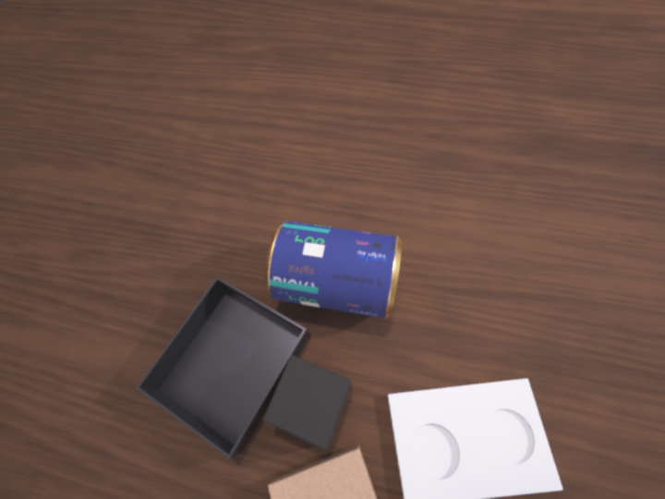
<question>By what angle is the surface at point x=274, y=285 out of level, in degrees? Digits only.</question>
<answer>56</answer>
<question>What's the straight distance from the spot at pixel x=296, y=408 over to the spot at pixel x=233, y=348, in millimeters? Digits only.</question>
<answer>100</answer>
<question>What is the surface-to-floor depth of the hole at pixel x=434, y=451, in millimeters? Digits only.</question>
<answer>4</answer>
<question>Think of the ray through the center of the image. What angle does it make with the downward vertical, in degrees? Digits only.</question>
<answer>24</answer>
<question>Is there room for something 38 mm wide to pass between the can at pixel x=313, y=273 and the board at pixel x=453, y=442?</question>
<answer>yes</answer>
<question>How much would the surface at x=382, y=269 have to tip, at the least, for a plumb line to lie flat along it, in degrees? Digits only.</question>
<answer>79</answer>
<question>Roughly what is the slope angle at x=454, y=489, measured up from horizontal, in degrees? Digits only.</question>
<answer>0</answer>
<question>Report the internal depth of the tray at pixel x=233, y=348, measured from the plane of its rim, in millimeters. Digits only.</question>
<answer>29</answer>
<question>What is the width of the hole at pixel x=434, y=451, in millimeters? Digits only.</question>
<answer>40</answer>
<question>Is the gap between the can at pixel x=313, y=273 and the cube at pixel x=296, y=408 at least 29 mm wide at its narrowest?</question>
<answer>yes</answer>
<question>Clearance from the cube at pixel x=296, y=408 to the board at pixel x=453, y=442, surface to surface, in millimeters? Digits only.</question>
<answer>32</answer>
